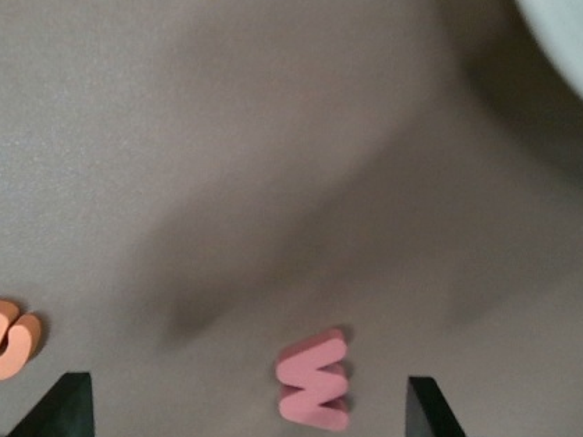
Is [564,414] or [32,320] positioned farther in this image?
[564,414]

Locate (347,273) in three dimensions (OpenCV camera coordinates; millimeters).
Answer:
(19, 18, 184)

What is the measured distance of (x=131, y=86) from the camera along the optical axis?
6.44 inches

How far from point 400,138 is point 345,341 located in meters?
0.073

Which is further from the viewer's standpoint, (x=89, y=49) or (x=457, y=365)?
(x=457, y=365)

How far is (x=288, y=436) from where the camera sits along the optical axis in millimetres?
200

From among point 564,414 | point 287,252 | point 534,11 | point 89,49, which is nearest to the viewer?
point 534,11

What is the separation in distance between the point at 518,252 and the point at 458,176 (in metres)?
0.036

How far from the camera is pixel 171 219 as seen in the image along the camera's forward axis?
0.576ft

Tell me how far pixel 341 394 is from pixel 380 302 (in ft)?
0.117

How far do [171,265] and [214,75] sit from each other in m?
0.063

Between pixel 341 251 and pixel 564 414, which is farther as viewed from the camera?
pixel 564 414

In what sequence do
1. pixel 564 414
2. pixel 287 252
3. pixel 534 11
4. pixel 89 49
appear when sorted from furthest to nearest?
pixel 564 414 > pixel 287 252 > pixel 89 49 > pixel 534 11

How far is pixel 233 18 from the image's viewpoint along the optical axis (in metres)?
0.160

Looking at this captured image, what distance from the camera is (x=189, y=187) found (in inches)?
6.81

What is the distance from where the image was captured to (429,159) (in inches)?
6.89

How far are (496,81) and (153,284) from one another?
13.0 cm

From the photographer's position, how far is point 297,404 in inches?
7.59

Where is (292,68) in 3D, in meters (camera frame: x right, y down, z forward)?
(0.000, -0.046, 0.165)

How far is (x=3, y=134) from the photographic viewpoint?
0.165m

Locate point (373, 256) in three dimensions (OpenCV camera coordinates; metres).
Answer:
(0.028, 0.013, 0.183)

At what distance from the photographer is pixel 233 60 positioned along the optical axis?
0.163 meters

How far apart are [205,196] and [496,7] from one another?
109mm
